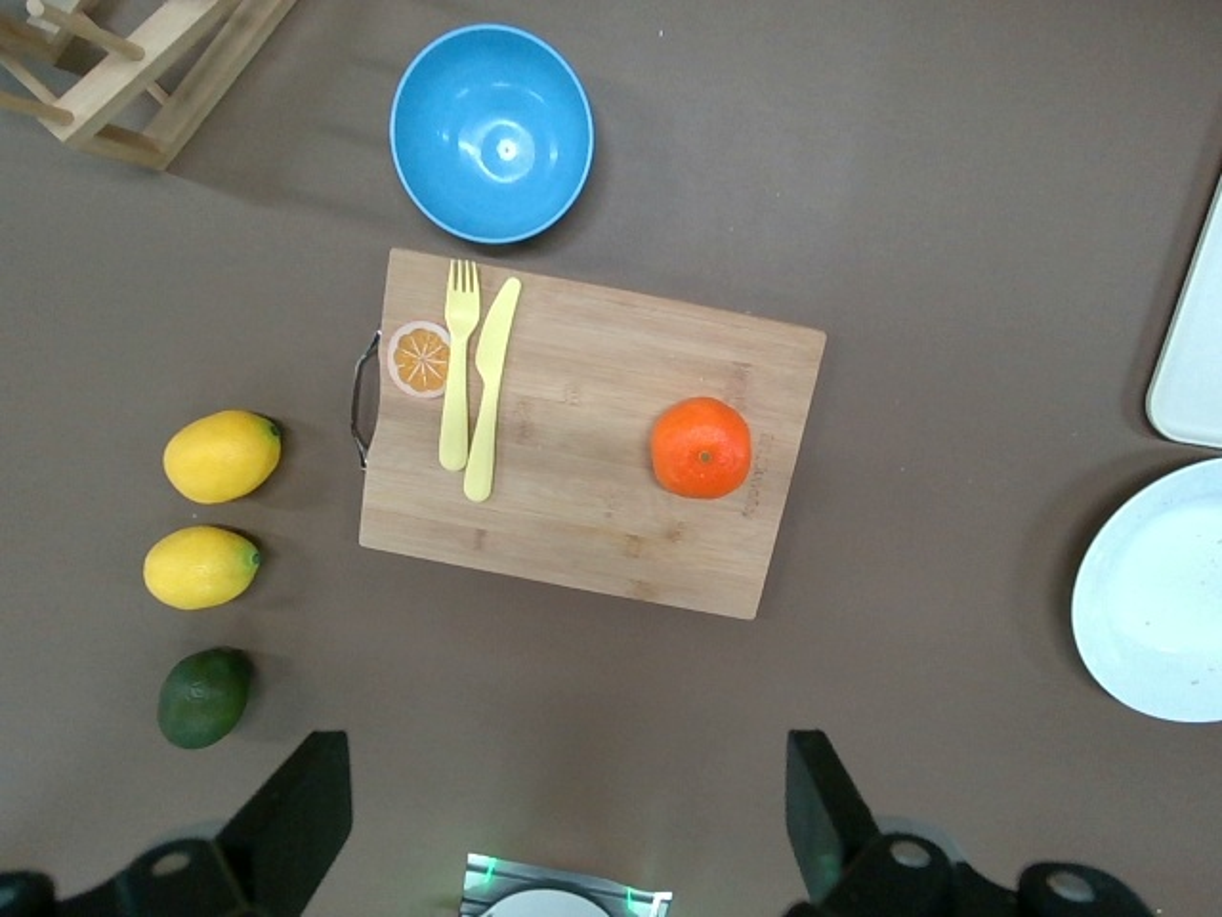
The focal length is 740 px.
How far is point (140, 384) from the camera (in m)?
0.581
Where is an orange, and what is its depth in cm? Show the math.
Location: (701, 438)
Endpoints: (701, 398), (701, 497)
Size in pixels = 497 - 398 = 99 px
True size ≈ 7.0 cm
Distance from the camera = focal length · true size / size in pixels = 740 · 7.0 / 99 = 52.3 cm
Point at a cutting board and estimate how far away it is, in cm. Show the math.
Location: (579, 516)
Endpoints: (378, 394), (791, 477)
Size in pixels = √((791 - 378)² + (477 - 394)²) = 421 px
True size ≈ 32.5 cm
Distance from the camera = focal length · true size / size in pixels = 740 · 32.5 / 421 = 57.1 cm
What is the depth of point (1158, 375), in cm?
55.8
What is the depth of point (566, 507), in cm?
58.7
